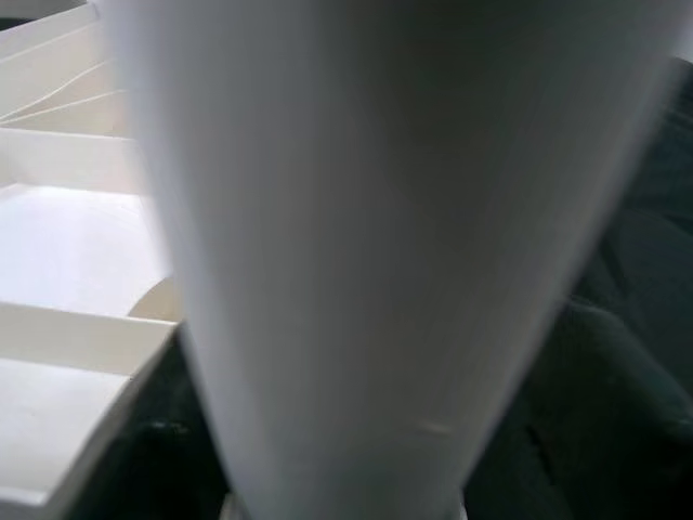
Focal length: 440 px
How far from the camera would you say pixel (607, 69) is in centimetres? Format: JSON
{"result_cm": 6.0}
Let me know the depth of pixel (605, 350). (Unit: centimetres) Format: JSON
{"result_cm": 6.4}
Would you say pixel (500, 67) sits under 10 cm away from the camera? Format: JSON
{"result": true}
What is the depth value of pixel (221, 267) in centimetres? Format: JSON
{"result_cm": 5.7}
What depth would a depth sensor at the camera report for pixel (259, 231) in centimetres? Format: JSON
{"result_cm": 5.2}
